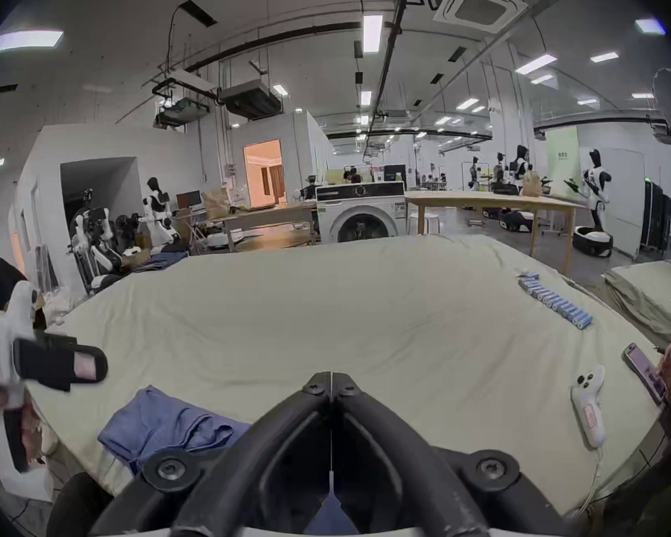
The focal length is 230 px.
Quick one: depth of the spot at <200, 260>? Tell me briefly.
Looking through the camera, the spot at <200, 260> is about 110.2 centimeters away.

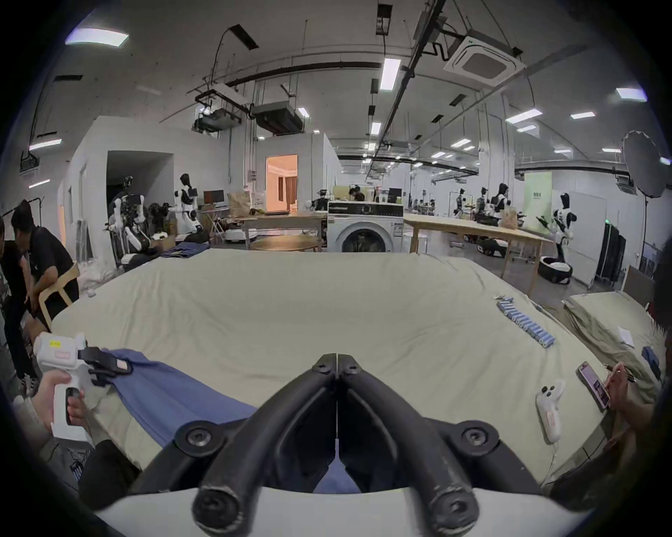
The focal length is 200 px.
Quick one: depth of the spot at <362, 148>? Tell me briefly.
Looking through the camera, the spot at <362, 148> is about 723.0 centimeters away.

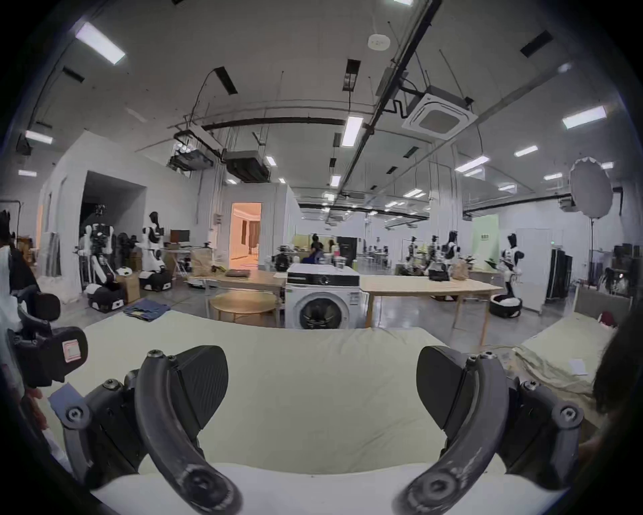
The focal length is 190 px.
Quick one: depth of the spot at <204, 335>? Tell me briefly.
Looking through the camera, the spot at <204, 335> is about 81.3 centimeters away.

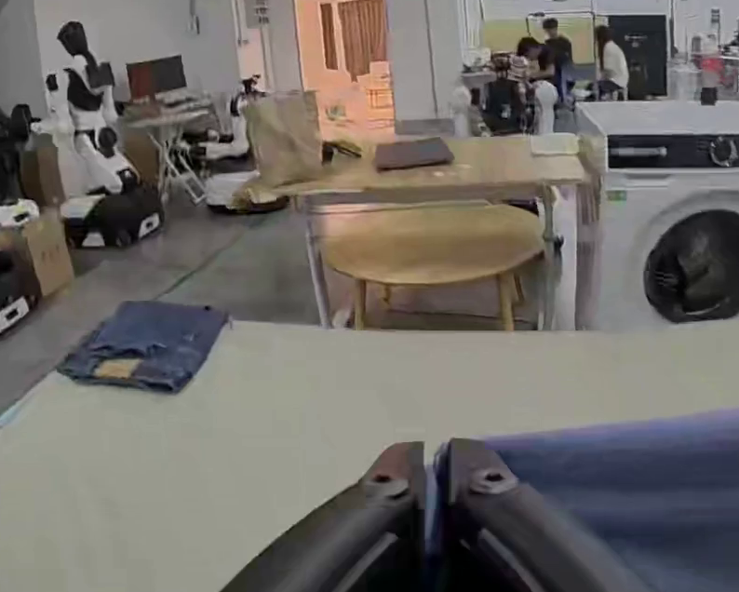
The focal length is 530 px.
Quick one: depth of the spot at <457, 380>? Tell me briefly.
Looking through the camera, the spot at <457, 380> is about 80.7 centimeters away.

